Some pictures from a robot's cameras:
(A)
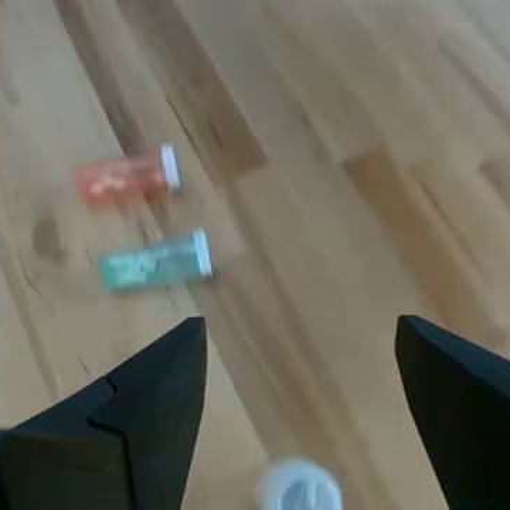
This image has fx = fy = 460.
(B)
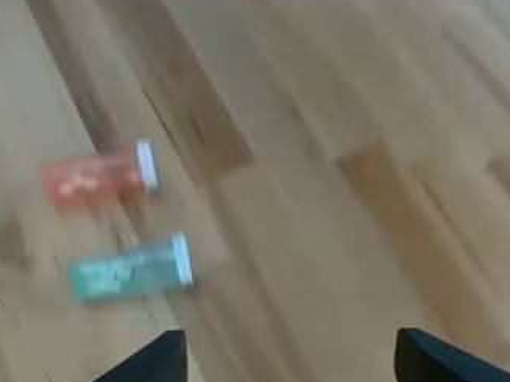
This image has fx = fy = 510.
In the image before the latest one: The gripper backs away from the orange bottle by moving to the right.
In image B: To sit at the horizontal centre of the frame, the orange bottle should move right.
